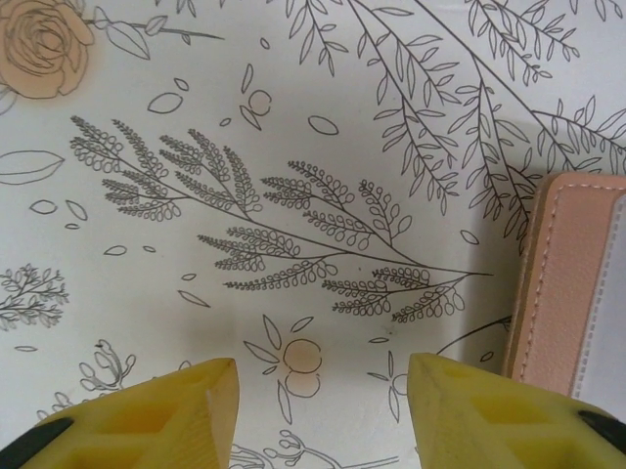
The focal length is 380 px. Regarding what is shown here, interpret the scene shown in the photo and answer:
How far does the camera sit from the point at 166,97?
0.09 m

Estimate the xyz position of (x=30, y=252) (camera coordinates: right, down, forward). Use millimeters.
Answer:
(-76, 5, 100)

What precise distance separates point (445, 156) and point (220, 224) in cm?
6.0

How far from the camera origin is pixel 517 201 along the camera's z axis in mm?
97

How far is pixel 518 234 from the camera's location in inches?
3.89

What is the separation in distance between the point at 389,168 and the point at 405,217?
0.01 m

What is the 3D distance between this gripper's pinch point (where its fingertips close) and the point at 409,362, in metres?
0.02

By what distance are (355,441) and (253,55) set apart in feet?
0.35

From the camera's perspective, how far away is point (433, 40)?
92mm

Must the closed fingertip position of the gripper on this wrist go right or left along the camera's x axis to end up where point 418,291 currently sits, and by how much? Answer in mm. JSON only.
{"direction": "right", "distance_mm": 25}

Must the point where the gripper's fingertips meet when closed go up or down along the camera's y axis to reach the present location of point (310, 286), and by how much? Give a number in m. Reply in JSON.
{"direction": "up", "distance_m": 0.021}

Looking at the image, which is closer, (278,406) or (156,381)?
(156,381)

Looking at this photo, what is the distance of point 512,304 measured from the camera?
0.334ft

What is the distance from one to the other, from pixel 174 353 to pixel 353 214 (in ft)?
0.20

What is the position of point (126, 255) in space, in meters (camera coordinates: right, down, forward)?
(-0.050, 0.005, 0.100)

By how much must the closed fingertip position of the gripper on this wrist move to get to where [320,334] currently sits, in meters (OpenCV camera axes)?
(-0.001, -0.007, 0.010)

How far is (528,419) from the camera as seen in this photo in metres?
0.07

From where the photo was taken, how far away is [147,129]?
9.5cm

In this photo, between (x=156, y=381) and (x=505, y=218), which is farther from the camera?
(x=505, y=218)

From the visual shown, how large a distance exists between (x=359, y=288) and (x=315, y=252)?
1.5cm

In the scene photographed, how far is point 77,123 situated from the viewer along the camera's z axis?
9.5cm

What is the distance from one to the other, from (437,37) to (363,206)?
0.146 ft

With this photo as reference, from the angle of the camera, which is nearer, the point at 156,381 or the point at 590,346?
the point at 156,381

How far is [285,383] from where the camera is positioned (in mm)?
106

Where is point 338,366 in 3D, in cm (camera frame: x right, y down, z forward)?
(0.6, 3.6, 10.5)
